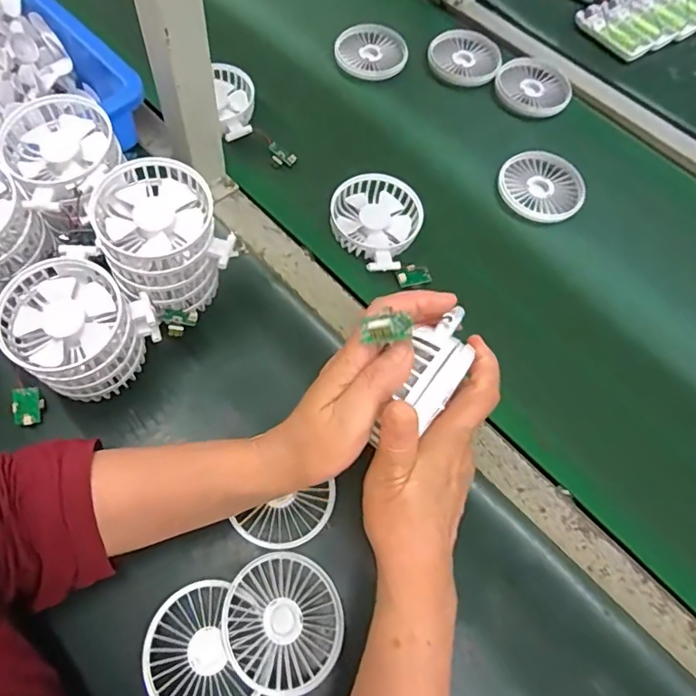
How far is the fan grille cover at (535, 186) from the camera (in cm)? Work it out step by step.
Edge pixels: (497, 186), (586, 186)
True span ≈ 9.6 cm
Apparent span = 586 - 497 = 89 px
Focal length ≈ 530 px
Distance from the camera = focal length · true span / apparent span = 530 · 9.6 / 89 = 57.2 cm
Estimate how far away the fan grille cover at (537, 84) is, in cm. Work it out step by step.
Edge pixels: (494, 88), (572, 88)
True span ≈ 9.4 cm
Apparent span = 572 - 494 = 78 px
Distance from the camera = focal length · true span / apparent span = 530 · 9.4 / 78 = 63.9 cm
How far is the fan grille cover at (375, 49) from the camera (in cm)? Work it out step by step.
Edge pixels: (333, 51), (408, 51)
True span ≈ 9.5 cm
Apparent span = 408 - 333 = 75 px
Distance from the camera = focal length · true span / apparent span = 530 · 9.5 / 75 = 67.1 cm
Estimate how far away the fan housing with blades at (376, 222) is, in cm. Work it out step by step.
Edge pixels: (376, 173), (376, 272)
True span ≈ 10.1 cm
Apparent span = 272 - 173 = 99 px
Distance from the camera = focal length · true span / apparent span = 530 · 10.1 / 99 = 54.1 cm
